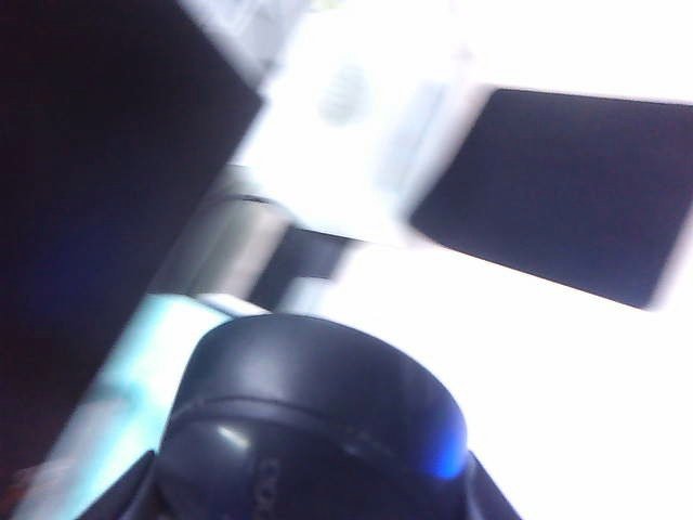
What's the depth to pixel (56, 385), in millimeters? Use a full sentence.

Pixel (56, 385) is at a depth of 268 mm.

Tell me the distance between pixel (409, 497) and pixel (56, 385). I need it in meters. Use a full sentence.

The actual distance between pixel (409, 497) and pixel (56, 385) is close to 0.257 m.

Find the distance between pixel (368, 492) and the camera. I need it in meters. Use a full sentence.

Measured from the camera, pixel (368, 492) is 0.078 m away.

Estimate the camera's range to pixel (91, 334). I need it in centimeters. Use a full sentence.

The z-distance from the camera to pixel (91, 334) is 27.7 cm.

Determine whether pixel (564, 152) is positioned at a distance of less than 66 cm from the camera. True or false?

true

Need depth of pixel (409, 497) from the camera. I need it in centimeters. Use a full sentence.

The camera sees pixel (409, 497) at a depth of 7.8 cm.

